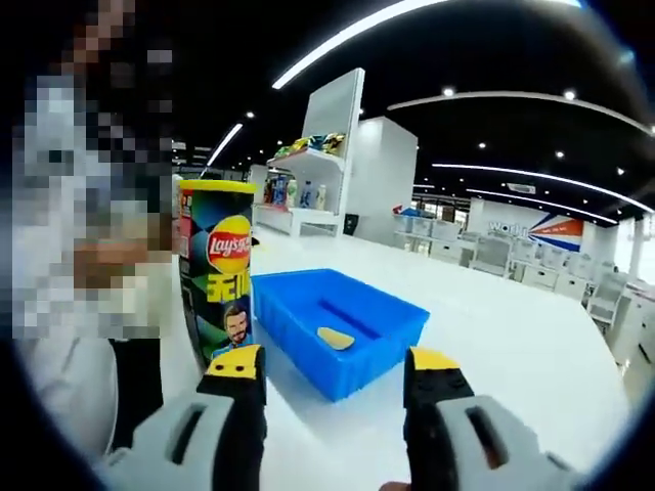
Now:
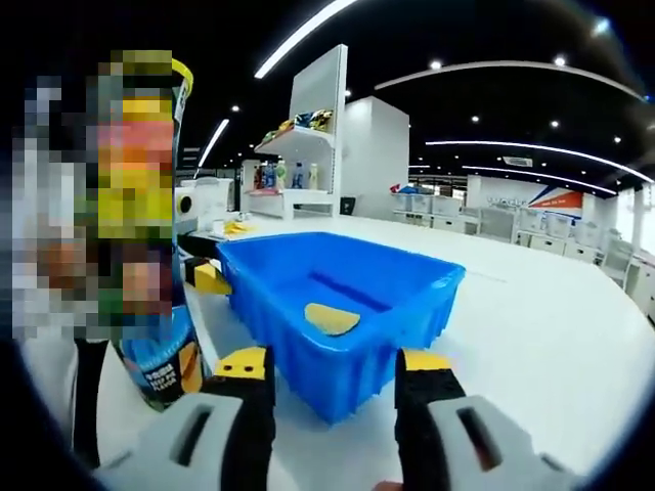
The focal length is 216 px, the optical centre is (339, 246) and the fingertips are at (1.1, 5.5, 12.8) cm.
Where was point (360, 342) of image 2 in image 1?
[356, 357]
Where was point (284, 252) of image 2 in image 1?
[300, 285]
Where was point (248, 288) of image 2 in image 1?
[273, 308]
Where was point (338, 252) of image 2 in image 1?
[341, 288]
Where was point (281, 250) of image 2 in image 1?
[299, 283]
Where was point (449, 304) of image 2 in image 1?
[418, 339]
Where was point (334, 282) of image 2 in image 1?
[337, 309]
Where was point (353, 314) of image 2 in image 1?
[350, 337]
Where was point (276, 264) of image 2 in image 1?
[295, 293]
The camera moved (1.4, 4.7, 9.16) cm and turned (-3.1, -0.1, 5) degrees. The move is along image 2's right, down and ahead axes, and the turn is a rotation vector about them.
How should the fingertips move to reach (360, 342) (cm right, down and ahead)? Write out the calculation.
Match in image 1: (356, 357)
Lens distortion: small
With the camera's turn undone = (356, 357) rotated by (3.1, 0.1, -5) degrees = (365, 341)
Shift in x = 365 - 360 = 5 px, too small to triangulate
Estimated depth ≈ 8.3 cm
Right of the camera ≈ 0.9 cm
Down from the camera ≈ 4.0 cm
Offset = (right, down, depth) - fingertips = (0.9, 4.0, 8.3) - (1.1, 5.5, 12.8) = (-0.2, -1.5, -4.5) cm
Would closing now pinch that exact spot? maybe
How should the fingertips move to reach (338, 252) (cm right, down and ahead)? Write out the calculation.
Match in image 1: (341, 288)
Lens distortion: small
With the camera's turn undone = (341, 288) rotated by (3.1, 0.1, -5) degrees = (344, 276)
Shift in y = 276 - 252 = 24 px
Pixels from centre = 276 - 246 = 30 px
Depth = (focal length · move down - pixels from centre · move ahead) / shift = (216 · 4.7 - 30 · 9.16) / 24 = (1015.2 - 274.8) / 24 = 740.4 / 24 = 30.8 cm
Right of the camera = (x - centre x) · depth / focal length = (338 - 339) · 30.8 / 216 = -0.1 cm
Down from the camera = (y - centre y) · depth / focal length = (252 - 246) · 30.8 / 216 = 0.9 cm
Offset = (right, down, depth) - fingertips = (-0.1, 0.9, 30.8) - (1.1, 5.5, 12.8) = (-1.2, -4.6, 18.0) cm
Would closing now pinch that exact spot? no
